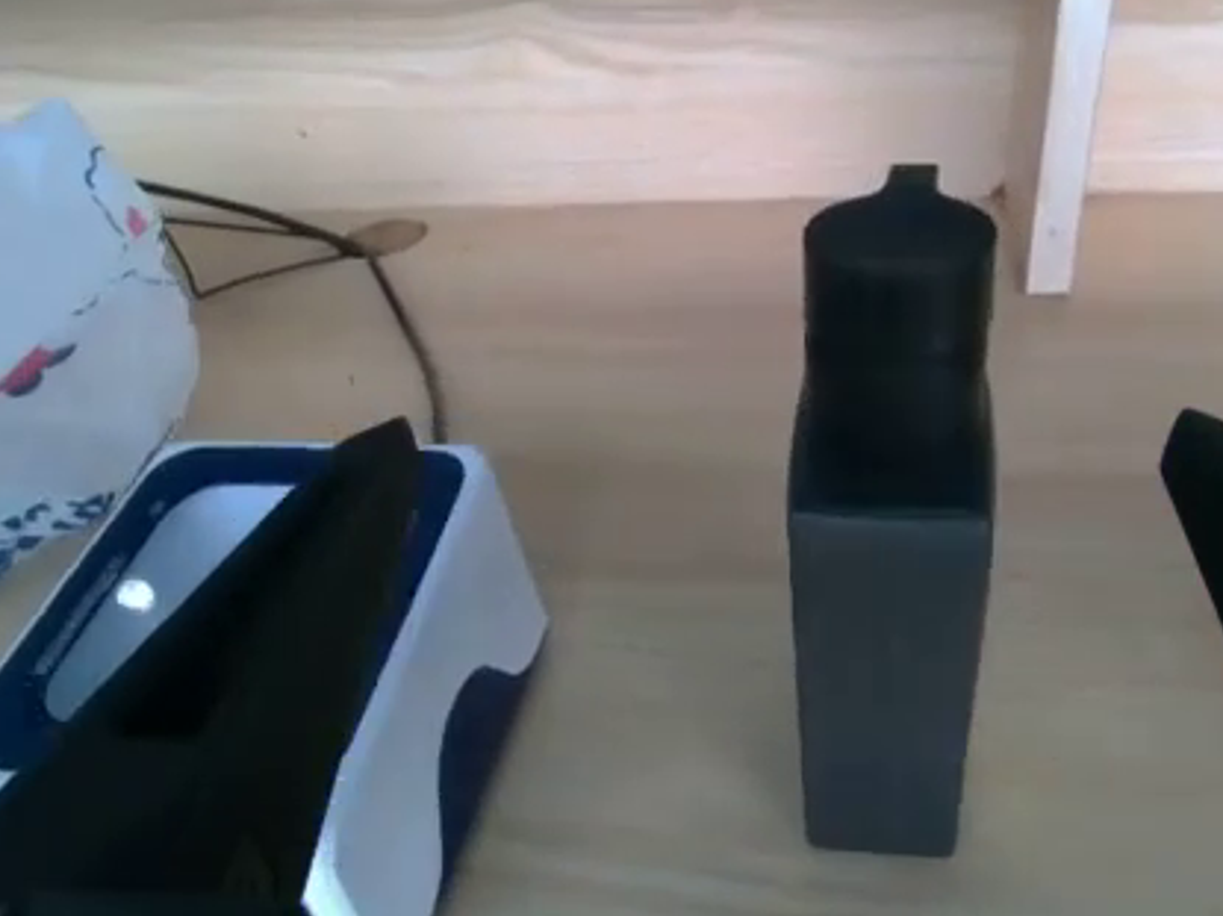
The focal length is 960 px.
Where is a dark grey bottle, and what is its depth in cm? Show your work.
Pixel: (894, 575)
Edges: (788, 511), (991, 511)
Apparent size = 991 − 788 = 203 px
True size ≈ 3.1 cm
Distance from the camera = focal length × true size / apparent size = 960 × 3.1 / 203 = 14.7 cm
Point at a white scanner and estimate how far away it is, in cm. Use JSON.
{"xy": [428, 699], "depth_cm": 19.5}
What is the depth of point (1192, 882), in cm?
19.8
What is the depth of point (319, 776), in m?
0.088
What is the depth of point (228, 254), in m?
0.496
